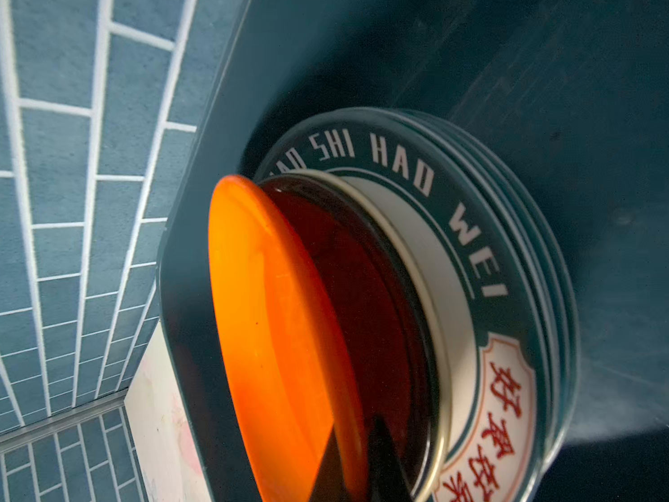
Question: Is it the case that the spot at <289, 95> lies farther from the camera than the spot at <512, 472>?
Answer: yes

Question: Give an estimate of the distance between the spot at <289, 95> and the spot at <512, 472>.
Answer: Somewhere around 0.159 metres.

Question: Give me the depth of the spot at <31, 217>.
Answer: Close to 0.283 metres.

